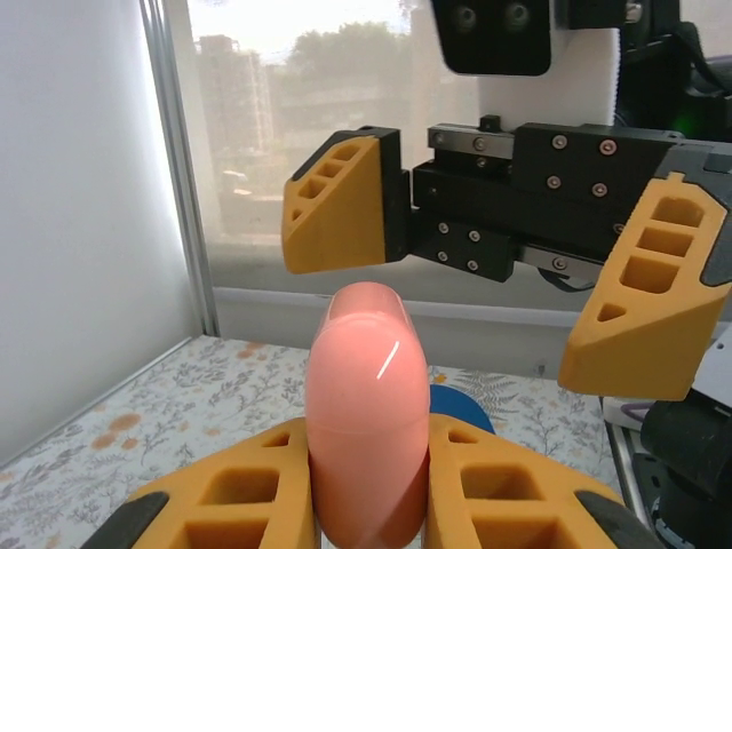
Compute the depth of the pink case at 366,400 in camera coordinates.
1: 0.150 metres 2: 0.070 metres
2
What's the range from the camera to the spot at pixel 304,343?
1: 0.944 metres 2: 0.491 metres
1
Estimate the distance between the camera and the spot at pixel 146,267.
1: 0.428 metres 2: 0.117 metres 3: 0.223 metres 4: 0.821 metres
4
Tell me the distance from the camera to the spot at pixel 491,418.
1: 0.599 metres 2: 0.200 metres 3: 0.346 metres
1
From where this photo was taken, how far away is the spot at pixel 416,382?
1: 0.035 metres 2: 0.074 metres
2
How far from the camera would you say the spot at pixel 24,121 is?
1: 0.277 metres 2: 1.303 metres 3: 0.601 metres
3
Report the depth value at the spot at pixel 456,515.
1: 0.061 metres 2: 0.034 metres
1
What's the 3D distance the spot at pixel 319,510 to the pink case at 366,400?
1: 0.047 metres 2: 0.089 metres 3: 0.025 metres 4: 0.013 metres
3
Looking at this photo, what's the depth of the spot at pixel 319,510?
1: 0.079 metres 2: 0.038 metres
1
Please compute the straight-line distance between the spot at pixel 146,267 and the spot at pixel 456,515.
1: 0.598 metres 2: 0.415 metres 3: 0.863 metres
3
